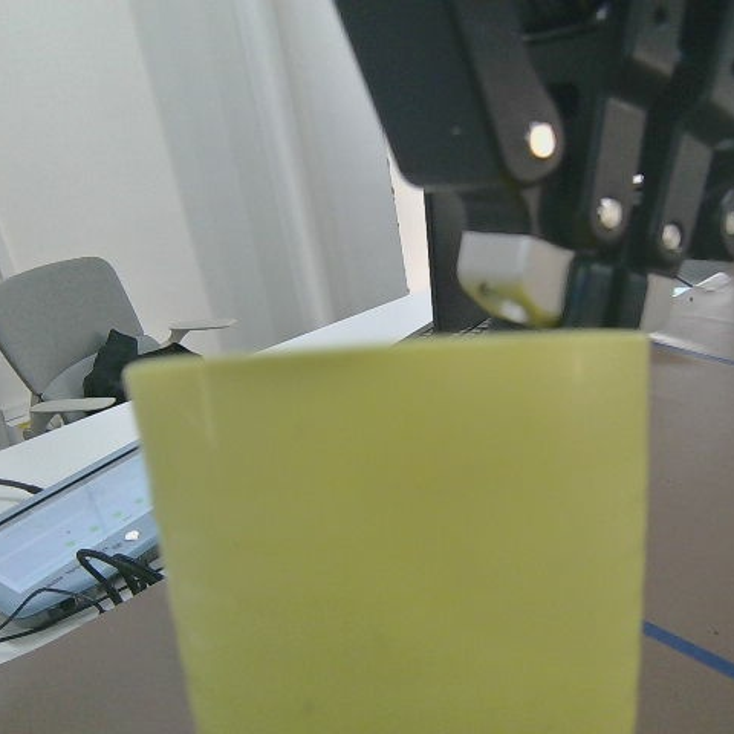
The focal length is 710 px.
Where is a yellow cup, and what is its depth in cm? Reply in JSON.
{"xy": [404, 526], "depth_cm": 9.1}
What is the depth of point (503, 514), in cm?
9.3
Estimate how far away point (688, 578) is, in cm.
47.4
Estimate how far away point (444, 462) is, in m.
0.089
